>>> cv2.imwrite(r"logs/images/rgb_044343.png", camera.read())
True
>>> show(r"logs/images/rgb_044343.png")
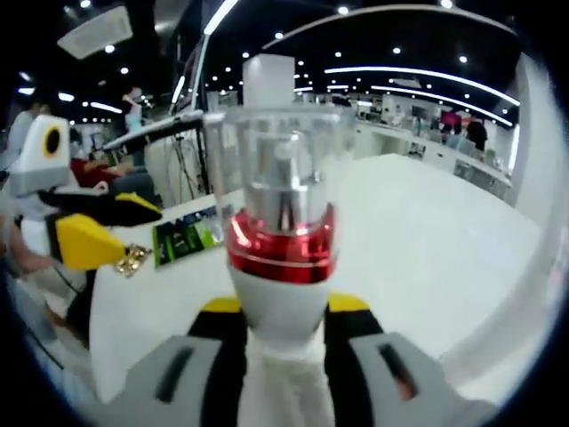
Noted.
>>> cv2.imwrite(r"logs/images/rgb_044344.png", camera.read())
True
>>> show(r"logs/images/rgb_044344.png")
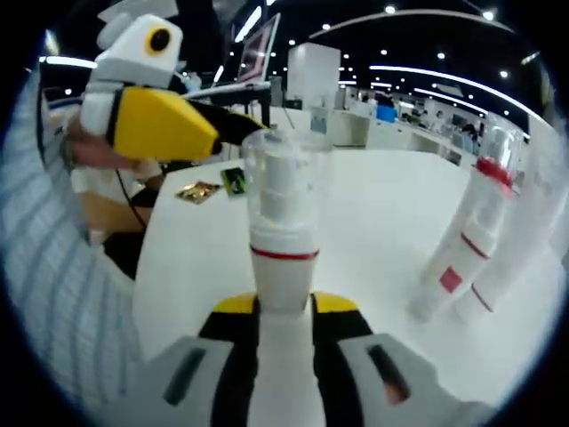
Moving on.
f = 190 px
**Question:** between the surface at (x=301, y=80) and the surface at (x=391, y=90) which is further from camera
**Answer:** the surface at (x=391, y=90)

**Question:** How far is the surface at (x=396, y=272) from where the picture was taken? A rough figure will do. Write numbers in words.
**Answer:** sixteen centimetres

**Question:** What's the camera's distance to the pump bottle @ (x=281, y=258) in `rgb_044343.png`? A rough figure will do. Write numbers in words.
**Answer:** five centimetres

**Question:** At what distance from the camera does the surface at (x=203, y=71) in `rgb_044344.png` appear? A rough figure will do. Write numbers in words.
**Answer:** three hundred thirty-nine centimetres

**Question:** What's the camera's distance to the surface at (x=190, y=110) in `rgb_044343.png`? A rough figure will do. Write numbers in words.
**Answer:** thirty-six centimetres

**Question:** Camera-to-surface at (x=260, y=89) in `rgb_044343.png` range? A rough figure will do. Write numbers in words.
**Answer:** three hundred forty-two centimetres

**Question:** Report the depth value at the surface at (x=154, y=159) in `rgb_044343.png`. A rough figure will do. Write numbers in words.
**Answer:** one hundred twenty-three centimetres

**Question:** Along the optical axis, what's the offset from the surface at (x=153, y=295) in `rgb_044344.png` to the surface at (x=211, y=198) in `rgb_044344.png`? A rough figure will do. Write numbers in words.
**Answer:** fourteen centimetres

